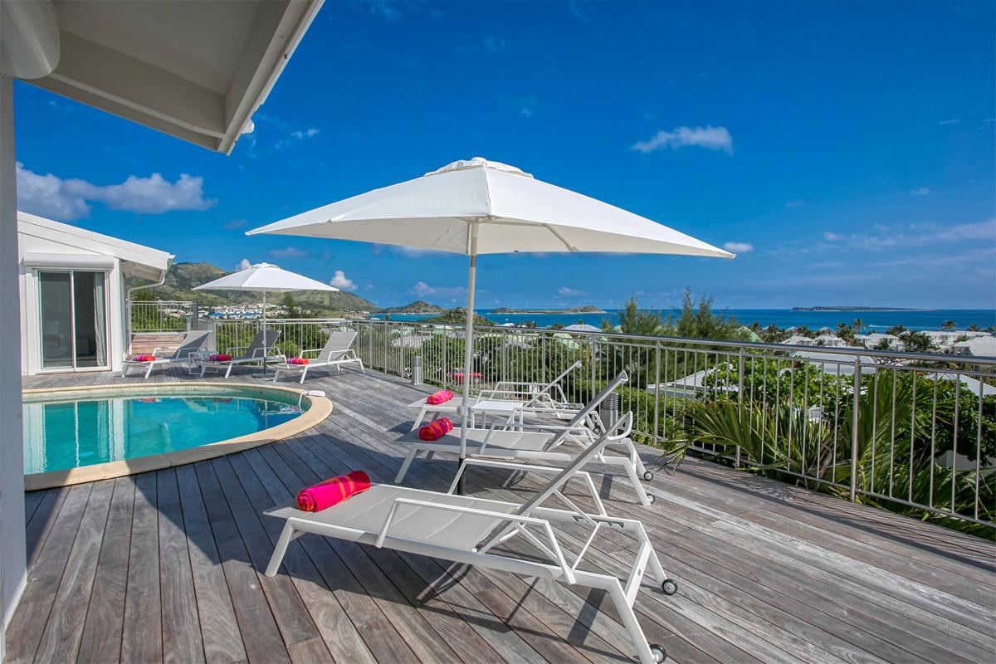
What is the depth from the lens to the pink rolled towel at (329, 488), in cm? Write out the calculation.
Opposite edges: (296, 507), (369, 477)
Real size across the view ≈ 42.2 cm
Size in pixels = sqrt((369 - 296)^2 + (507 - 477)^2) = 79 px
Focal length ≈ 520 px
Distance from the camera = focal length * real size / size in pixels = 520 * 42.2 / 79 = 277.8 cm
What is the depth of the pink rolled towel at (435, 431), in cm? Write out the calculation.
Opposite edges: (419, 438), (451, 421)
Real size across the view ≈ 29.0 cm
Size in pixels = sqrt((451 - 419)^2 + (438 - 421)^2) = 36 px
Distance from the camera = focal length * real size / size in pixels = 520 * 29.0 / 36 = 418.9 cm
